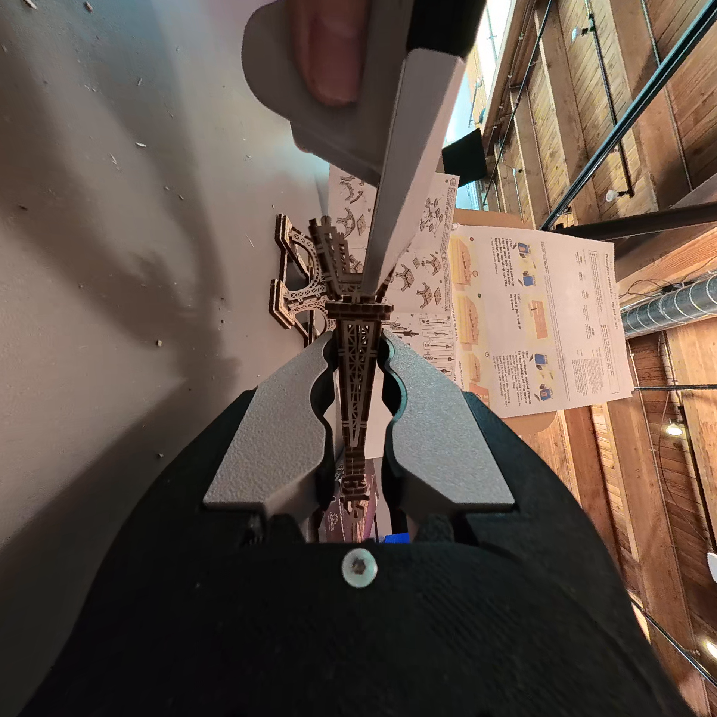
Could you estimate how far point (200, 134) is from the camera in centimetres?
14.1 cm
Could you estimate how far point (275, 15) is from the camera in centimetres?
7.9 cm
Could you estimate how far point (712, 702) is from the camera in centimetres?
318.5 cm
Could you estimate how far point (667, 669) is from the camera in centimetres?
335.2 cm
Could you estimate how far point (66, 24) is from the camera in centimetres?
8.6 cm
